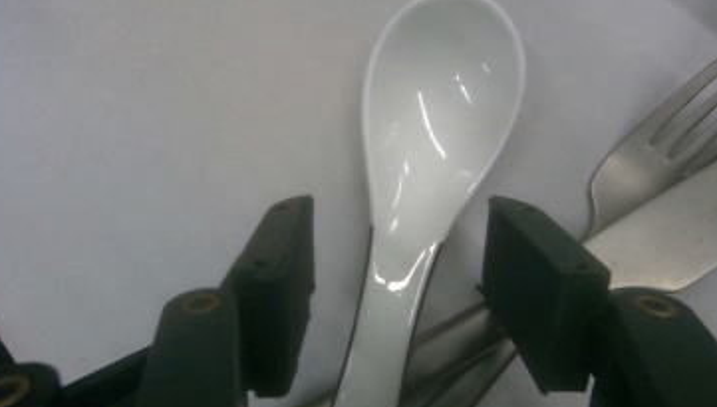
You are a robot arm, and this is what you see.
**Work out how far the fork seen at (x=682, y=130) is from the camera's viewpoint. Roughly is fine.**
124 millimetres

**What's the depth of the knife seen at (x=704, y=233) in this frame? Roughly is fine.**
103 millimetres

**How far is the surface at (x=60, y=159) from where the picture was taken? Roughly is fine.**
137 millimetres

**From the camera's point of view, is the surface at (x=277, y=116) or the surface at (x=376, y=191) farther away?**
The surface at (x=277, y=116)

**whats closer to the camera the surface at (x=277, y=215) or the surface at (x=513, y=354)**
The surface at (x=277, y=215)

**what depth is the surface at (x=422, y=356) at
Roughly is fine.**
108 millimetres

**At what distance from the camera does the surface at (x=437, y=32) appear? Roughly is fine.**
101 millimetres

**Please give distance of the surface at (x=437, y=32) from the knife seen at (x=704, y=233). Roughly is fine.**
80 millimetres

